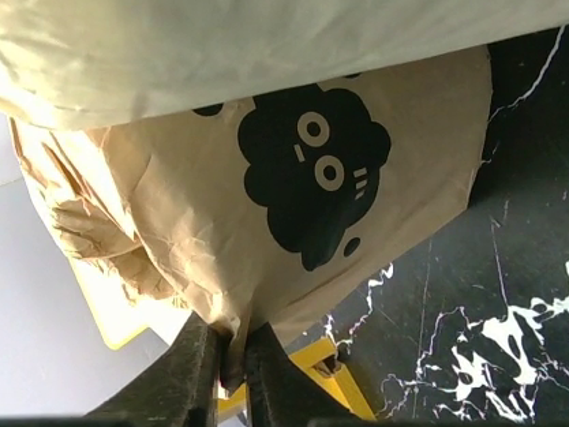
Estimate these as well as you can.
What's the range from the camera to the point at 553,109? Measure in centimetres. 15.2 centimetres from the camera.
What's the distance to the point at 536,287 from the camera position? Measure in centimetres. Roughly 18.0 centimetres.
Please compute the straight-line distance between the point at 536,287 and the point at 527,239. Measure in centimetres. Somewhere around 1.7 centimetres.
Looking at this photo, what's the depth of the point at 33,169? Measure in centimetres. 13.7 centimetres, roughly.
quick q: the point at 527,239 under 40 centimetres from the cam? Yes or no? yes
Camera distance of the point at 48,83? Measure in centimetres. The depth is 5.8 centimetres.
